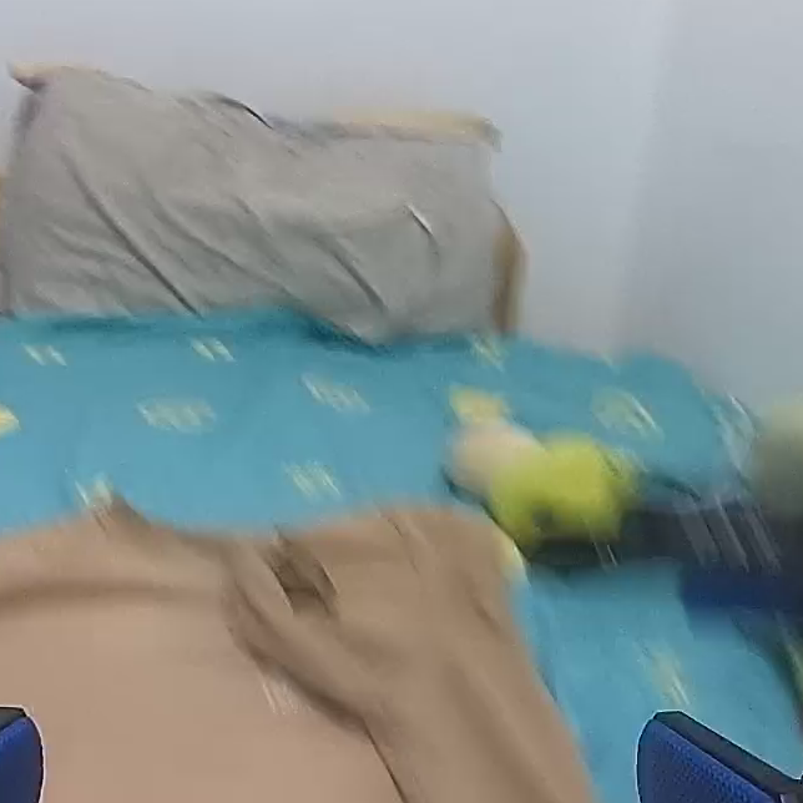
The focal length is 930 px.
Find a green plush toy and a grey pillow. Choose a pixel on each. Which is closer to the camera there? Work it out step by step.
Green plush toy: at (565, 485), depth ≈ 71.2 cm
Grey pillow: at (142, 203), depth ≈ 108.7 cm
Comparison: 71.2 < 108.7
Closer to the camera: green plush toy
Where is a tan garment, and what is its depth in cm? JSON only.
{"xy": [308, 750], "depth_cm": 46.0}
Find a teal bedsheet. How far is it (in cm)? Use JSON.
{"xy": [225, 418], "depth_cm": 89.8}
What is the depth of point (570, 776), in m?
0.452
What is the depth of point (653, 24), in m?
1.351
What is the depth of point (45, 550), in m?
0.575
